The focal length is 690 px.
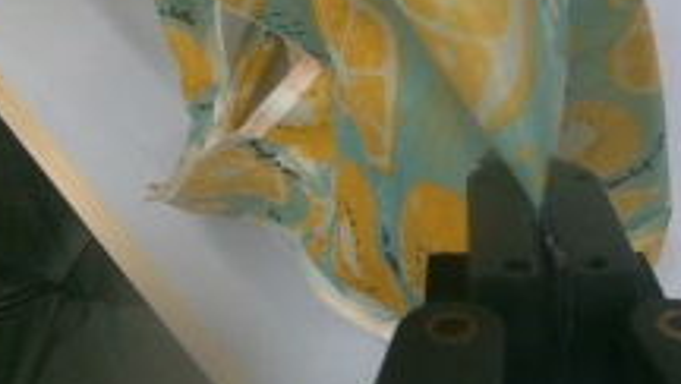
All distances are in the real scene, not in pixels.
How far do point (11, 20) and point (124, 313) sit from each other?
255mm

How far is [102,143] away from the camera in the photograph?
397 millimetres

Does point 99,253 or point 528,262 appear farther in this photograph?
point 99,253

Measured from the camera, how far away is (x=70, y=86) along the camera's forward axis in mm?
401

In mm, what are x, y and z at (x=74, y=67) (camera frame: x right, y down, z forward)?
(-140, -68, 400)

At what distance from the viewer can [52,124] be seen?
0.406 meters

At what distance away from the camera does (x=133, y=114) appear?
0.391 meters

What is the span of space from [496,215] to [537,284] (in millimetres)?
16

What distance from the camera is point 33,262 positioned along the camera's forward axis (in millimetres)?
577

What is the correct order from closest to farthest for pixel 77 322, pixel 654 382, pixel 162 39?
pixel 654 382 → pixel 162 39 → pixel 77 322

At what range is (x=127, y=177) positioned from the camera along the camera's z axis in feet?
1.289

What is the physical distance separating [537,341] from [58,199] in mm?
544

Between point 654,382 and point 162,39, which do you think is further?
point 162,39

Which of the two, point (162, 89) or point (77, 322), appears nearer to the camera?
point (162, 89)

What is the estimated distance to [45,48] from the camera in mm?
405

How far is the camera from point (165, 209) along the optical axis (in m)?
0.387

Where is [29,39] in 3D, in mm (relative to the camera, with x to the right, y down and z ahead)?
(-165, -84, 407)

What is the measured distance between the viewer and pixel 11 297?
0.560 m

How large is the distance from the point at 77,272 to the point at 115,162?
0.791ft

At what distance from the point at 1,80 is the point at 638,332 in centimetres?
41.5

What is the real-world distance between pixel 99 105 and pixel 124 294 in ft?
0.792

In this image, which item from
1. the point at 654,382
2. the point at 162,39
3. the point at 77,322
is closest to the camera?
the point at 654,382

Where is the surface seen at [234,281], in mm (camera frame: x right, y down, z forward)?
(-53, 47, 378)
